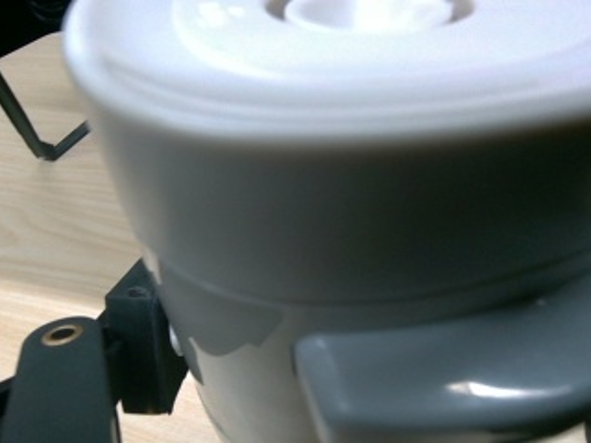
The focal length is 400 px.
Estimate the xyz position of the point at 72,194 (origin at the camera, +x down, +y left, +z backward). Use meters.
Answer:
(-0.019, 0.156, -0.280)

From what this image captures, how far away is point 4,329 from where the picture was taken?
205mm

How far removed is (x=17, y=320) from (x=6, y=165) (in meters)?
0.169

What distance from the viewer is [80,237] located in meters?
0.248

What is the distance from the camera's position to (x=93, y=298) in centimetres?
21.4

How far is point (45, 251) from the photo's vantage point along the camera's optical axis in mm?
242

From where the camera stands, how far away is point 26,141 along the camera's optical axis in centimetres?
29.9

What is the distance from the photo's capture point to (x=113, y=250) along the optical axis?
0.781 feet

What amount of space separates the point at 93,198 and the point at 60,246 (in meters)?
0.044

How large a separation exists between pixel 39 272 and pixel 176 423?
130 millimetres

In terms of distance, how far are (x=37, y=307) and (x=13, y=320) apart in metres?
0.012

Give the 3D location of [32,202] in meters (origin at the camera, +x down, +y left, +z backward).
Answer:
(-0.014, 0.184, -0.279)

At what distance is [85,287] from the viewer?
0.722 feet

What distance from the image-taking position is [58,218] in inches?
10.36
